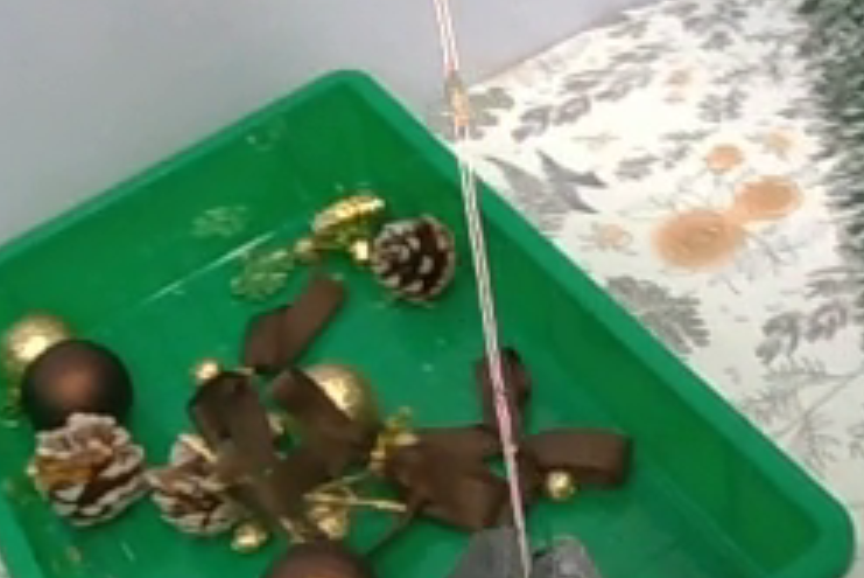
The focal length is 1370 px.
Facing the lens head-on, would the frosted pine cone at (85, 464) be off to your left or right? right
For the gold bauble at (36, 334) to come late in a sideways sweep across the picture, which side should the sweep start on, left or right? right
If I poke the gold bauble on its left side, will it slide toward the centre of the photo? yes
To slide the frosted pine cone away from the centre of the photo, which side of it should you push on, left or right? right
